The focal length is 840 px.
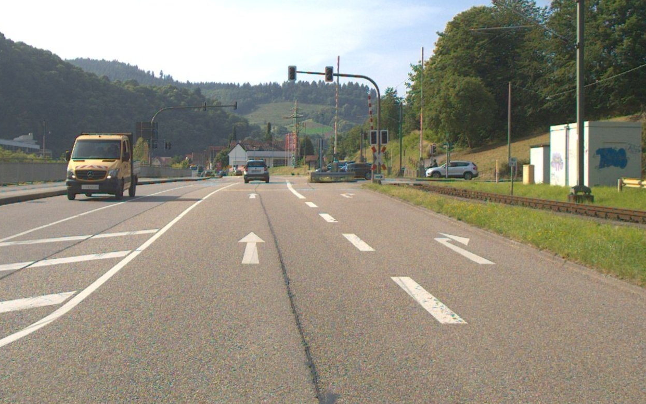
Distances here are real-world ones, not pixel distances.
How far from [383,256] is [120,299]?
4983 mm

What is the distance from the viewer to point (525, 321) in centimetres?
792

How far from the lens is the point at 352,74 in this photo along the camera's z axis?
45.9 metres

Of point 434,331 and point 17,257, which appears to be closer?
point 434,331

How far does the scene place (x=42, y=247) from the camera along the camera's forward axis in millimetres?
13308

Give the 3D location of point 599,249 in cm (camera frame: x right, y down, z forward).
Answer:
(368, 59, 1151)

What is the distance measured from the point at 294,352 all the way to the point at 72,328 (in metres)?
2.02

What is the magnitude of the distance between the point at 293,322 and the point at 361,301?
1.30 metres

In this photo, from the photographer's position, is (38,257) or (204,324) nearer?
(204,324)

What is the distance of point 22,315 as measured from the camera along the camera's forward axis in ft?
25.2

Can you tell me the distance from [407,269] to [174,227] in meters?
7.37

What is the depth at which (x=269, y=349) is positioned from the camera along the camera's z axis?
6584 mm

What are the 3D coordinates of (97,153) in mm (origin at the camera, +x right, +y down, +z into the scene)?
(-8140, -1659, 29820)

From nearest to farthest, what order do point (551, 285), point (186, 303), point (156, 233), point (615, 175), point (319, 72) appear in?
point (186, 303), point (551, 285), point (156, 233), point (615, 175), point (319, 72)

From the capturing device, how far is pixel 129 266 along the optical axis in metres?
11.1

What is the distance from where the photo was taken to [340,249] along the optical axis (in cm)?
1359

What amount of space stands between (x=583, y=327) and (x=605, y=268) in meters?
3.50

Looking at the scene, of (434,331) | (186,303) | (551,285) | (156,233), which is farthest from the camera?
(156,233)

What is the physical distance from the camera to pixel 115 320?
24.8ft

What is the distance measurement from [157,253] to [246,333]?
5.79 metres

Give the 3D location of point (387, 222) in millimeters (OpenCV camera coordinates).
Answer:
(1451, 420, 19165)

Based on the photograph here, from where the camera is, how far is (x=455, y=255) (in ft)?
42.3

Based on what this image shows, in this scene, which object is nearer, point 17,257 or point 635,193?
point 17,257
